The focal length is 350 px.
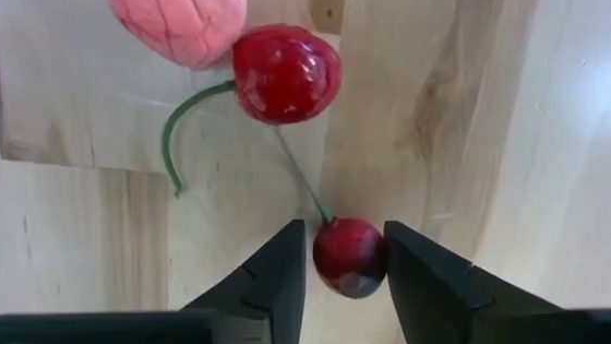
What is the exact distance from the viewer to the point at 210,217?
0.11 metres

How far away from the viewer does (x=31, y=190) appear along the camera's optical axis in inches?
3.96

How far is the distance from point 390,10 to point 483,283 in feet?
0.23

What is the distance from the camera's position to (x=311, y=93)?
82 mm

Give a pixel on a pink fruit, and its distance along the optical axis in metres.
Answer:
[175,19], 0.070 metres

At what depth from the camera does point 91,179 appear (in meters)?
0.10

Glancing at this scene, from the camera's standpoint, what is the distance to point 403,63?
9.9cm

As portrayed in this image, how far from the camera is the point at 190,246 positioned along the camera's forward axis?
0.361 ft

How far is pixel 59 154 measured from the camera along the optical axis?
9.8 centimetres

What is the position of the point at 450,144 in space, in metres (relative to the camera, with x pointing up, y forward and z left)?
(0.008, 0.107, -0.044)

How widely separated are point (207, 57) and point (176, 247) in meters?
0.06

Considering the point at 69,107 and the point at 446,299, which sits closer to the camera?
the point at 446,299

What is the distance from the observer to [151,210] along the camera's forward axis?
0.10 m

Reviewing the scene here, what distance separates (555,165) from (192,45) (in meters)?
0.11

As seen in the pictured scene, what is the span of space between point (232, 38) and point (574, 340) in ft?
0.25

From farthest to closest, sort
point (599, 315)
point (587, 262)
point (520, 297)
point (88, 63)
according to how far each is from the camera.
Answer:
point (587, 262) → point (88, 63) → point (520, 297) → point (599, 315)

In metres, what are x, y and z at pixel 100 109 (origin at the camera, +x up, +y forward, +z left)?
(0.016, 0.096, 0.054)

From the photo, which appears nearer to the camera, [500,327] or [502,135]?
[500,327]
